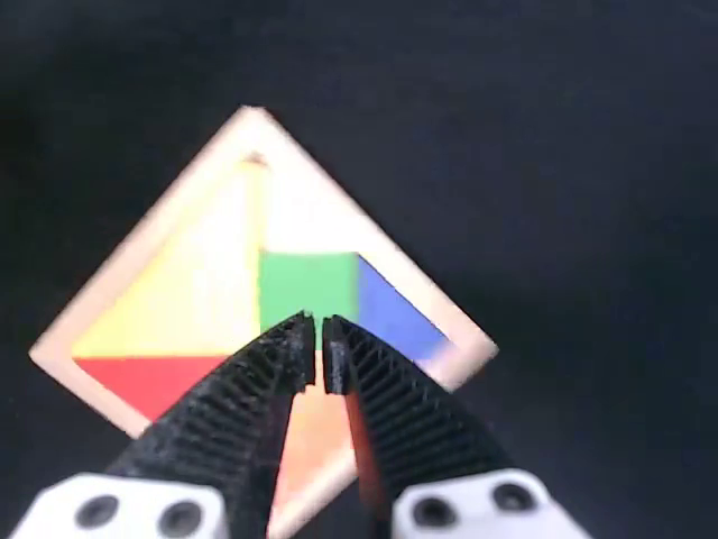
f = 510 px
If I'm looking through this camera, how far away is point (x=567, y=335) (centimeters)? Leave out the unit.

20.4

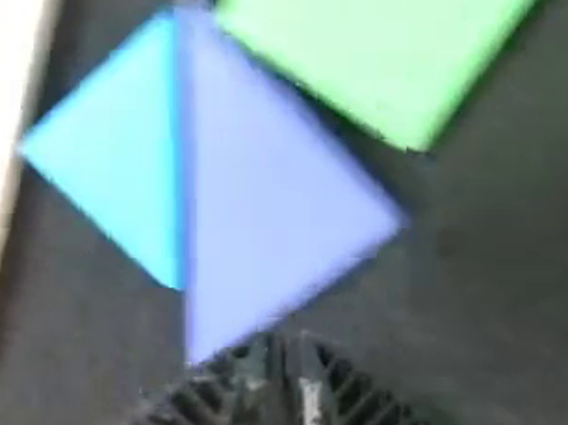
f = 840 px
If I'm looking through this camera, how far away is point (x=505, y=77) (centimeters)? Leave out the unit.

13.4

